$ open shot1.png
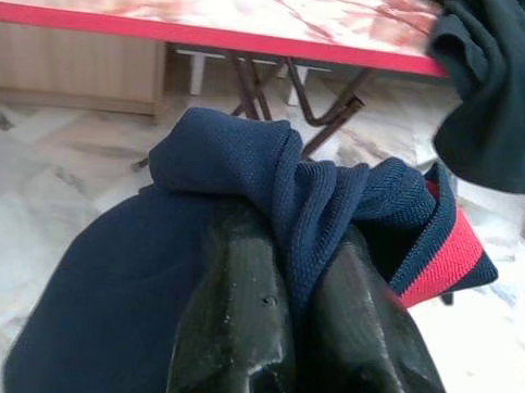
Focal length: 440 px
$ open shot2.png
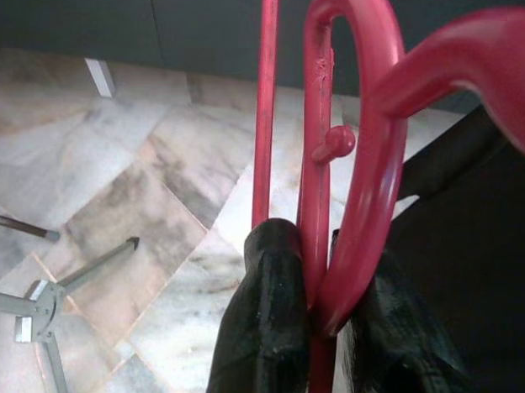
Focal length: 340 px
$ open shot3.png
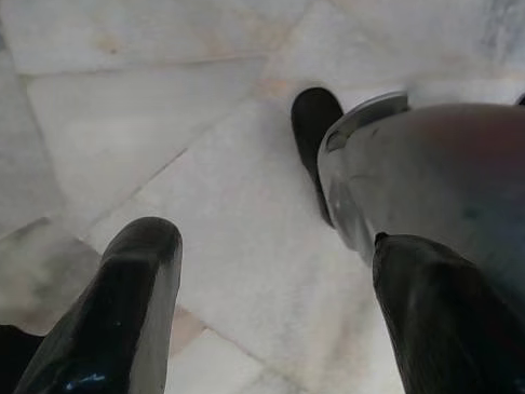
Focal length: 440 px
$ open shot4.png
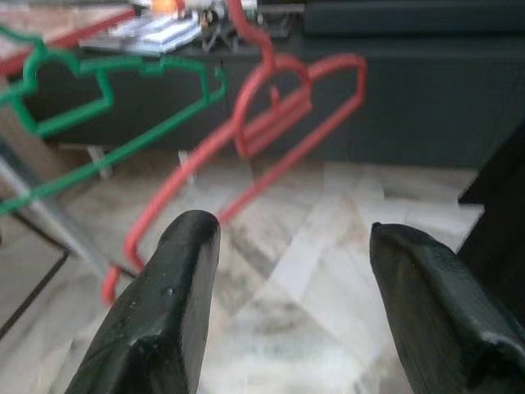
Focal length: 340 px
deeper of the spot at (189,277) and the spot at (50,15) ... the spot at (50,15)
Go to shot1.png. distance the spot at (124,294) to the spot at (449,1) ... 59.4 cm
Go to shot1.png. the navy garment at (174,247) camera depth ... 11.0 cm
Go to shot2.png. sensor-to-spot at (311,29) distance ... 9.0 cm
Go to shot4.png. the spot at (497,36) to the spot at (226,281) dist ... 99.5 cm
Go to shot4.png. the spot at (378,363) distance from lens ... 80.7 cm
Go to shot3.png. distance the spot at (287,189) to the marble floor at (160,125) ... 20.2 cm
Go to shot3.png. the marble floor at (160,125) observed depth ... 61.7 cm
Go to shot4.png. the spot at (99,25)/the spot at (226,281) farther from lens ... the spot at (226,281)
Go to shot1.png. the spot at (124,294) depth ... 11.2 cm
